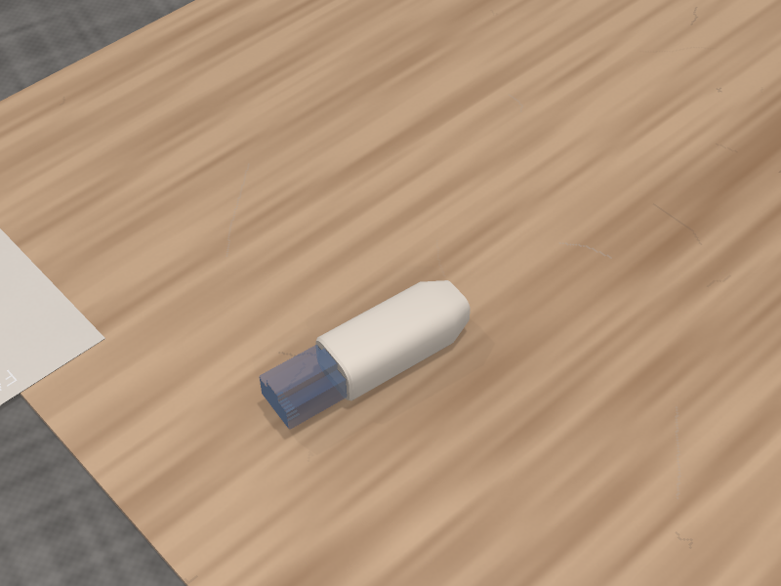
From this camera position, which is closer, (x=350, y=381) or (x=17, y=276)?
(x=350, y=381)

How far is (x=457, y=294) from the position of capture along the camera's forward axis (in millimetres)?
272

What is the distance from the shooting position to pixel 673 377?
0.887ft

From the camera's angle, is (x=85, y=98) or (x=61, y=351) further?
(x=85, y=98)

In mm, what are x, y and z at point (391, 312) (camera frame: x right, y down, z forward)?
(0, 4, 267)

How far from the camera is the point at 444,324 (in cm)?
26.7

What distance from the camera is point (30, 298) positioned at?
286mm

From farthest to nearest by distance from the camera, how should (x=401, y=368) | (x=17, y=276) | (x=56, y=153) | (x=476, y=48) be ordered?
(x=476, y=48)
(x=56, y=153)
(x=17, y=276)
(x=401, y=368)

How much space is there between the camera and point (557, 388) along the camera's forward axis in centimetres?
26.9

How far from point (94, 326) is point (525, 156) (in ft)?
0.388

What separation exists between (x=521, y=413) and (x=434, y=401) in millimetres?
19

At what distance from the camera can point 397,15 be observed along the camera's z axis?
0.354 m

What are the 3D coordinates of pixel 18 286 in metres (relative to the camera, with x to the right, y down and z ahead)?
(-0.089, -0.002, 0.288)

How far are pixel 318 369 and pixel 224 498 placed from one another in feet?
0.109

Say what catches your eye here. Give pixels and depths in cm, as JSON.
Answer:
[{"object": "plug", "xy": [366, 351], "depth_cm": 26.0}]

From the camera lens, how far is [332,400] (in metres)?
0.261

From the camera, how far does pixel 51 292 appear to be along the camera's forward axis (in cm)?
28.7

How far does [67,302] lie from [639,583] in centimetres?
14.5
